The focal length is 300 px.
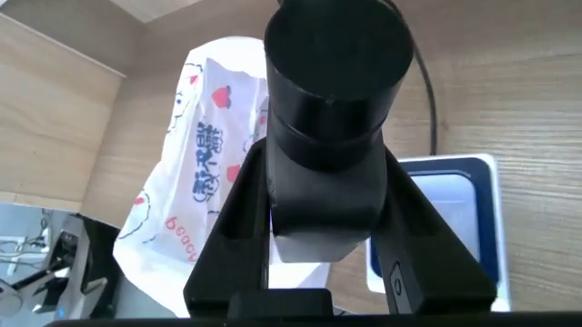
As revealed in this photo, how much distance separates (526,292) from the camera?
21.8 cm

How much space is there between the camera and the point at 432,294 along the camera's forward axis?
0.216 feet

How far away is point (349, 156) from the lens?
0.07m

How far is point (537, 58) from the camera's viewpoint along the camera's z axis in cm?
26.0

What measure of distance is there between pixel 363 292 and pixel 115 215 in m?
0.50

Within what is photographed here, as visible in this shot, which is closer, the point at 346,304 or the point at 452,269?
the point at 452,269

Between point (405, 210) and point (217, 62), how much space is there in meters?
0.32

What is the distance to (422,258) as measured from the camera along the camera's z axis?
0.243 feet

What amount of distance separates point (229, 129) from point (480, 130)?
287 mm

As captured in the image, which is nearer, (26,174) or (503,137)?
(503,137)

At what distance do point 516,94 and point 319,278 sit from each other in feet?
0.81

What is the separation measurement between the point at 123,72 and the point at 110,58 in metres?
0.04

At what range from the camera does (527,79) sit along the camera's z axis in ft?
0.85

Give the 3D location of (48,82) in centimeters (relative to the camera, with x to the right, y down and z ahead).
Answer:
(-48.7, -16.4, 59.7)

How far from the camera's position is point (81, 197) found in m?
0.66

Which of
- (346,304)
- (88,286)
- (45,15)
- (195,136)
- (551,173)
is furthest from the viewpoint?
(88,286)

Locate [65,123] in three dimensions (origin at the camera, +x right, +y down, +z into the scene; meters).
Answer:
(-0.474, -0.084, 0.624)

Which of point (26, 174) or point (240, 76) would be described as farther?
point (26, 174)

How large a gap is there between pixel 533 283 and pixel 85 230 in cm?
213.5

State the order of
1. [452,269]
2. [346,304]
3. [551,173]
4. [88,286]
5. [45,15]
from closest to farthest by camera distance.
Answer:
[452,269] → [551,173] → [346,304] → [45,15] → [88,286]

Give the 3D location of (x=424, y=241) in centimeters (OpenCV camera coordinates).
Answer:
(3.6, 2.1, 7.8)

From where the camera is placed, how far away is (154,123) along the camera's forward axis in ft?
1.91

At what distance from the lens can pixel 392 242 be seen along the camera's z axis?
0.09m
